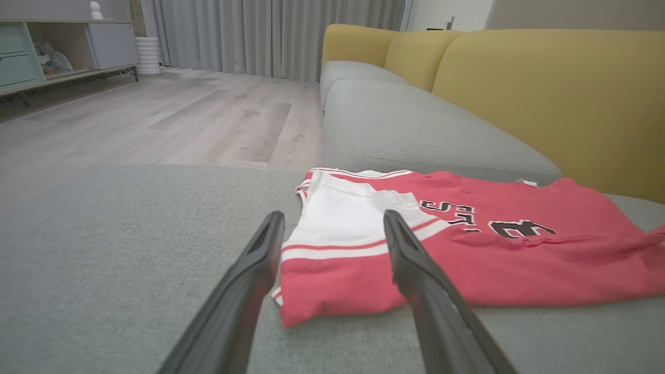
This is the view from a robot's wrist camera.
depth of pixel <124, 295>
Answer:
16.7 cm
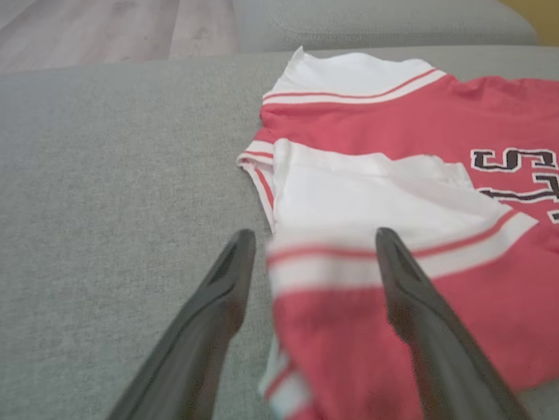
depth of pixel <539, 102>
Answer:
25.3 cm
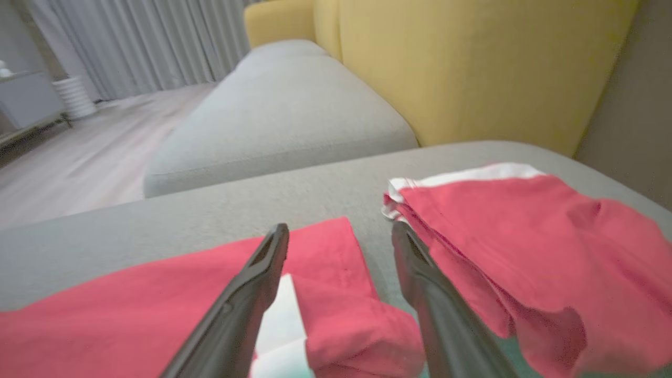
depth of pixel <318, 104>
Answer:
57.6 cm
